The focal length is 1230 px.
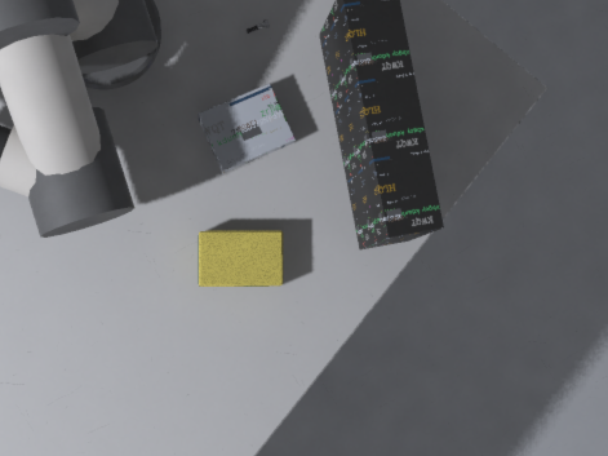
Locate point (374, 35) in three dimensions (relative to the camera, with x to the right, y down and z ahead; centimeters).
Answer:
(7.2, -19.4, 124.0)

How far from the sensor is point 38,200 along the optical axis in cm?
124.4

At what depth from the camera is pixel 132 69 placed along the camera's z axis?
4.510 ft

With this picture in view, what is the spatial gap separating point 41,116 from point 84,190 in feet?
0.301

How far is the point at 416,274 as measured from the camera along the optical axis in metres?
2.145

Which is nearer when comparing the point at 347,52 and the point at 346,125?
the point at 347,52

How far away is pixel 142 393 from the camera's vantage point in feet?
4.535

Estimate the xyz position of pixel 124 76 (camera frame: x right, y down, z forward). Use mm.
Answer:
(-200, -168, 1374)

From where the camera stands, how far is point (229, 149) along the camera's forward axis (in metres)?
1.386

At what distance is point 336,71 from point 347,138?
0.075m

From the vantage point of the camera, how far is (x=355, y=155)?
4.359 feet

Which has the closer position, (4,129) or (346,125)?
(4,129)

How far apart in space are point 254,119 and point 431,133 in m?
0.210

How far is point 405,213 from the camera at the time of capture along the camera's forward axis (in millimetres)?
1228

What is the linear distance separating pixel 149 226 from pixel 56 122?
0.795ft

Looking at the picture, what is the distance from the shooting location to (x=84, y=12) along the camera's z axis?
3.915 feet

